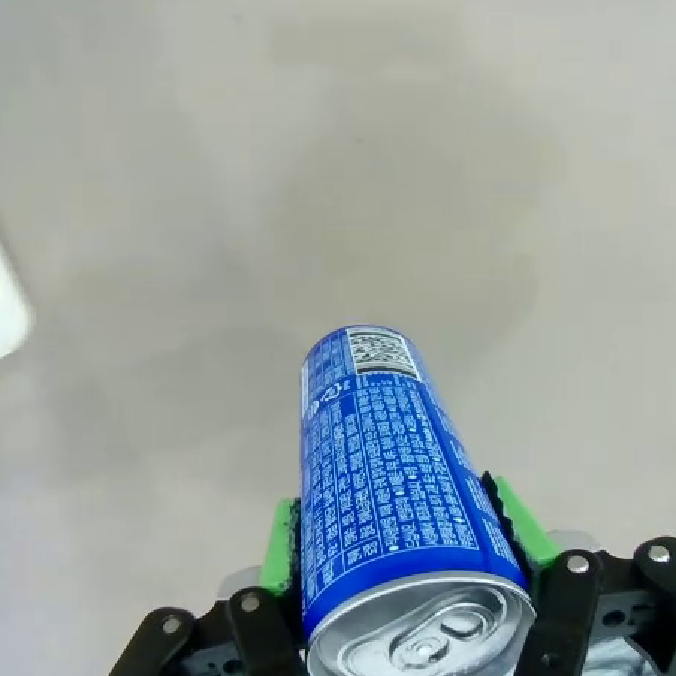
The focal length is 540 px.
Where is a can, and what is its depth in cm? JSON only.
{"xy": [415, 592], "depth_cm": 10.1}
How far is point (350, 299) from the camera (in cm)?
25.7
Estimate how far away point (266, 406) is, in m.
0.279
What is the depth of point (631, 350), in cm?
28.3
